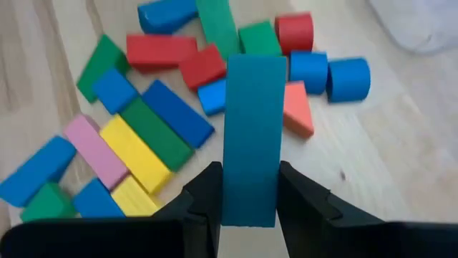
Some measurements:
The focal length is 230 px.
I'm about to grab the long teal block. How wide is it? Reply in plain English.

I'd put it at 0.024 meters.

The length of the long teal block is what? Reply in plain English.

That's around 0.073 meters.

